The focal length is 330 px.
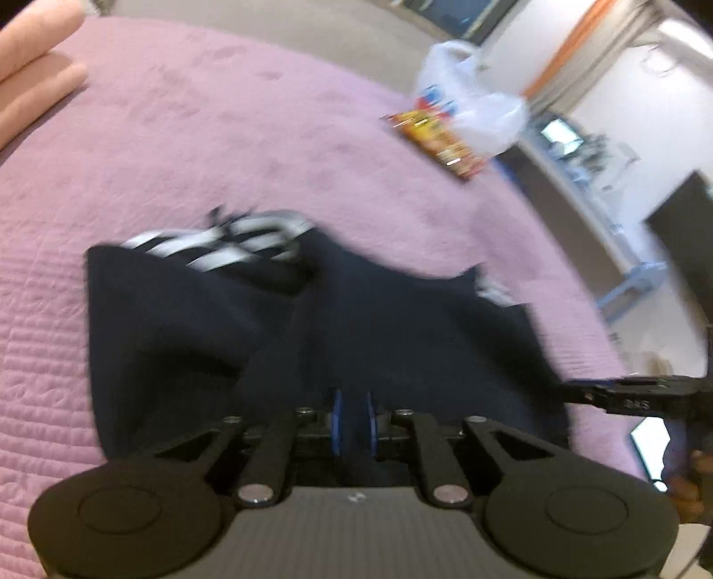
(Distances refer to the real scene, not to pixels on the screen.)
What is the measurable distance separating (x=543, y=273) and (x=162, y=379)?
0.75 metres

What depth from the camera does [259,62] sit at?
646 millimetres

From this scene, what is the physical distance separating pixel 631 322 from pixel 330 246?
2.00 m

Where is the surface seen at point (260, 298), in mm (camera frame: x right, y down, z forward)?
(-61, -10, 215)

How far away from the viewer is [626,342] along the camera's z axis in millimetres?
1428

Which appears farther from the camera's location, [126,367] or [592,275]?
[592,275]

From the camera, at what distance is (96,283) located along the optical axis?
160mm

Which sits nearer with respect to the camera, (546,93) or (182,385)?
(182,385)

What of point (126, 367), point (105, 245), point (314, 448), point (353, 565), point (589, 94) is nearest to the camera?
point (353, 565)

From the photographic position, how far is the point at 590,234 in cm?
162.2

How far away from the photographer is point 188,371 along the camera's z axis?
0.16 meters

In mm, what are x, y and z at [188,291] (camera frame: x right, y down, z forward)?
(-100, -13, 184)

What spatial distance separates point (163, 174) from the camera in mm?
287

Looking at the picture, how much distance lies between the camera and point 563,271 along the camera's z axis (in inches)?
31.02

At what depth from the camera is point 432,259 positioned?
1.426 ft

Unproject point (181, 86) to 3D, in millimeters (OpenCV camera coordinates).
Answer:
(-294, -389, 410)

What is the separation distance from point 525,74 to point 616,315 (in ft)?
5.53

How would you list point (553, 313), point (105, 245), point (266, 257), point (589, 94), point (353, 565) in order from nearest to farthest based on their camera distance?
1. point (353, 565)
2. point (105, 245)
3. point (266, 257)
4. point (553, 313)
5. point (589, 94)

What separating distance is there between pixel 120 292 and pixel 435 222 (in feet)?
1.51

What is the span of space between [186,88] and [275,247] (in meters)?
0.43

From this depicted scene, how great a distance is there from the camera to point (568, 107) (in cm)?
167.6

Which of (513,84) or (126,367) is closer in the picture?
(126,367)

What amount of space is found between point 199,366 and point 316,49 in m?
1.87
